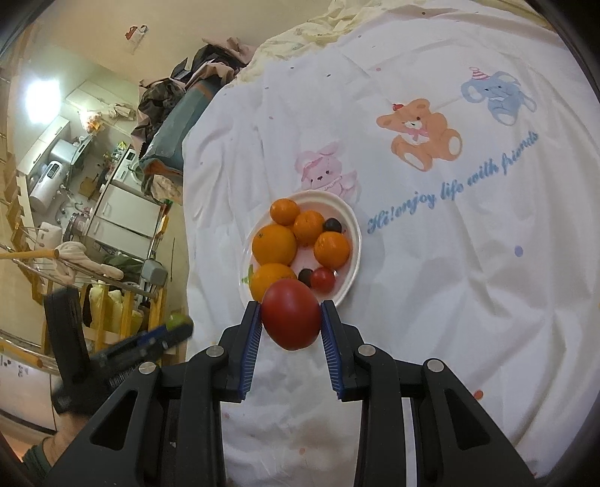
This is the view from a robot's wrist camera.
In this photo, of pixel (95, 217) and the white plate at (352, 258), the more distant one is pixel (95, 217).
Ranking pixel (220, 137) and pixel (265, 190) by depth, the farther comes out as pixel (220, 137).
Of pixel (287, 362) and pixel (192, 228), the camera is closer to pixel (287, 362).
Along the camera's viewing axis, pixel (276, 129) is 16.8 inches out.
